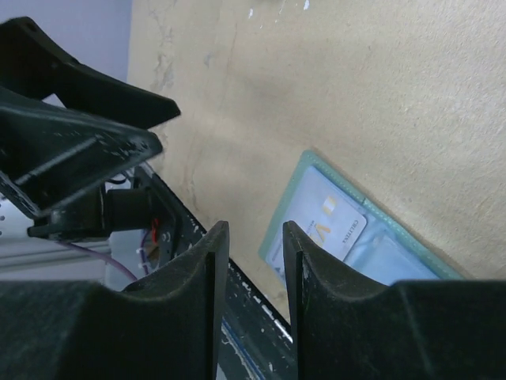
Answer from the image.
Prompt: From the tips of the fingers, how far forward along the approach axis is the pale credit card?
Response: 4.3 centimetres.

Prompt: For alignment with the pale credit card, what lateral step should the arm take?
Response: Right by 4.4 centimetres.

